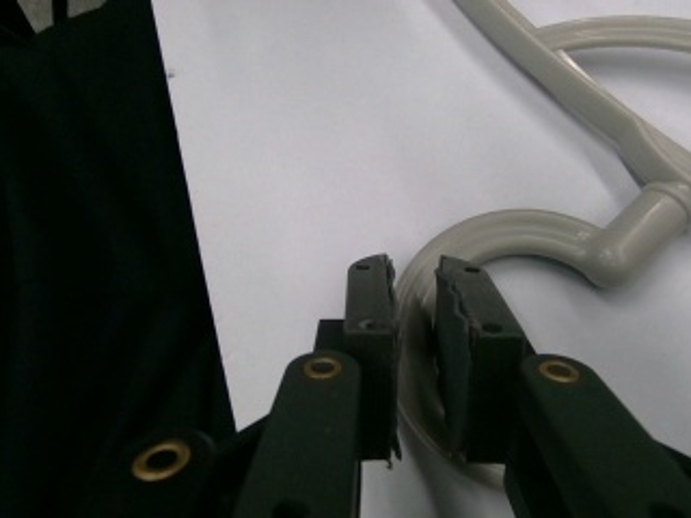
### How much distance separates the camera from the point at [389, 421] (millimeters)?
About 72 millimeters.

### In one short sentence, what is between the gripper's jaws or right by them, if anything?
The curved hook of a grey plastic hanger is right by the jaws, partly visible between them.

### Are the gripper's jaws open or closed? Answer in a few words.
Slightly open

### Need depth of the hook at [497, 244] from the camera. Use millimeters.
About 101 millimeters.

### how far away is the point at [592, 52] from the camera in this shot
Use millimeters.
About 137 millimeters.

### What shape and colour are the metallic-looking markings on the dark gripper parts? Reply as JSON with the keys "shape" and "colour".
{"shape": "ring", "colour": "gold"}

